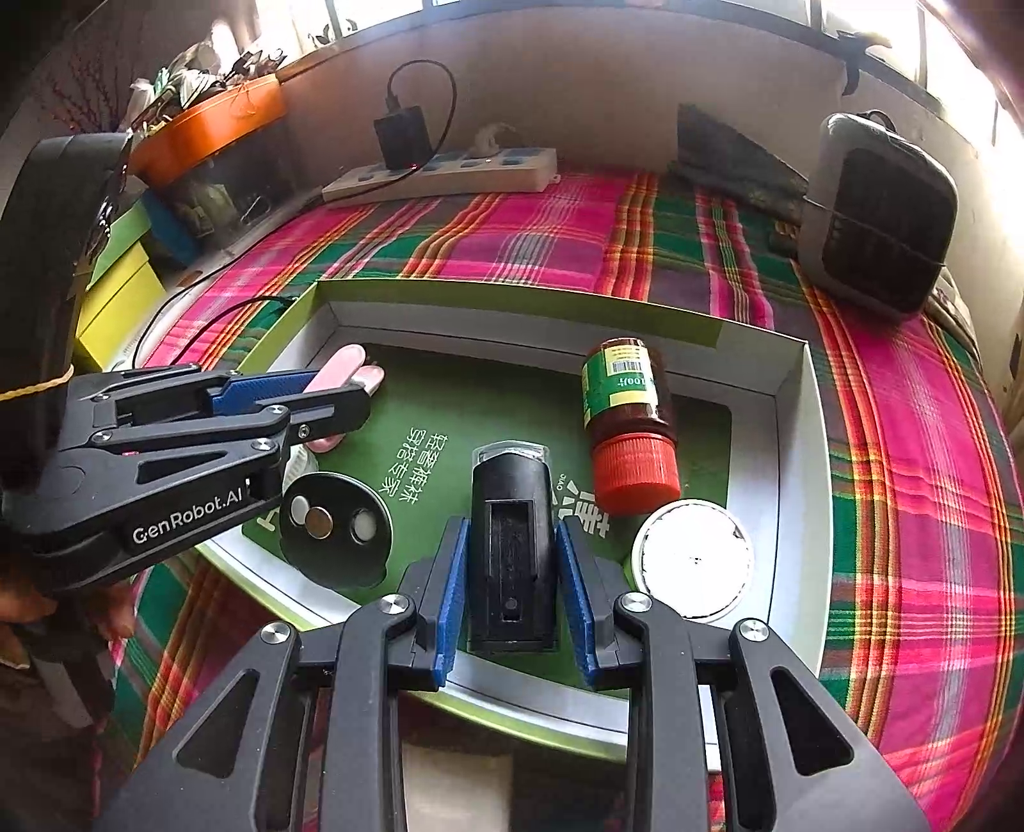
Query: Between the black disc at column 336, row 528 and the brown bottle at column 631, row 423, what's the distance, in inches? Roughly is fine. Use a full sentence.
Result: The direct distance between the black disc at column 336, row 528 and the brown bottle at column 631, row 423 works out to 4 inches.
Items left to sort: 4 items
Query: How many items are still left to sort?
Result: 4 items
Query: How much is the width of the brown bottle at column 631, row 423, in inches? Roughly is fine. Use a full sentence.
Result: In reality, the brown bottle at column 631, row 423 is 1 inch wide.
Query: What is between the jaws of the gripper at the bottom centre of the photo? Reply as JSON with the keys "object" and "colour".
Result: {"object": "small rectangular device with a clear end", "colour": "black"}
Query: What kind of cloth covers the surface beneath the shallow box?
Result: A colourful striped plaid cloth
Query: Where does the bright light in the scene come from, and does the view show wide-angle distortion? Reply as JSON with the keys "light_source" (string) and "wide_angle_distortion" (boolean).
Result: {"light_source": "windows", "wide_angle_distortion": true}
